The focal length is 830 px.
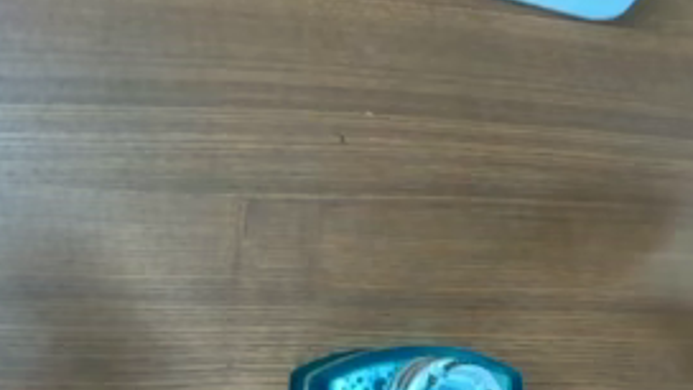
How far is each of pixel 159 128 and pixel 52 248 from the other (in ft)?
0.242

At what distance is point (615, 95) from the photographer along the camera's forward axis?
459mm

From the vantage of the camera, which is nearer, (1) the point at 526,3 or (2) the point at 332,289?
(2) the point at 332,289

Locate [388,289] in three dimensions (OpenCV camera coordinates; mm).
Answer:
(22, 47, 420)

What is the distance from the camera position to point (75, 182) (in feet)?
1.358

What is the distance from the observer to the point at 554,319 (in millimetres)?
427

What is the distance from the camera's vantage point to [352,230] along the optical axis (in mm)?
425

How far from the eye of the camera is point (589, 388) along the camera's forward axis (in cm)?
42.1

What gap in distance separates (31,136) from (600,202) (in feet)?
0.953

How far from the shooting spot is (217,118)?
1.406ft

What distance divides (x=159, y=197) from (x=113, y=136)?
0.123 feet

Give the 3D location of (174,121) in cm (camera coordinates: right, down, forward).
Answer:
(-8.3, -3.7, 42.6)

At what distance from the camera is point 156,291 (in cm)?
40.8

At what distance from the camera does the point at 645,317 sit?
43.3cm

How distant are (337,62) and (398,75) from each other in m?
0.033

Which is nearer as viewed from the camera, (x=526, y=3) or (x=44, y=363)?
(x=44, y=363)

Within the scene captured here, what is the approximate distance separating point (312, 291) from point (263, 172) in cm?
6.5

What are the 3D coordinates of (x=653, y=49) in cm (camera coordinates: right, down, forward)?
(18.3, -8.6, 46.8)

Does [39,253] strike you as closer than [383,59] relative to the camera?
Yes

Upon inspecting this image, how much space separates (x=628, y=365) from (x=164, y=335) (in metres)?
0.235

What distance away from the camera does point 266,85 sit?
43.5 centimetres
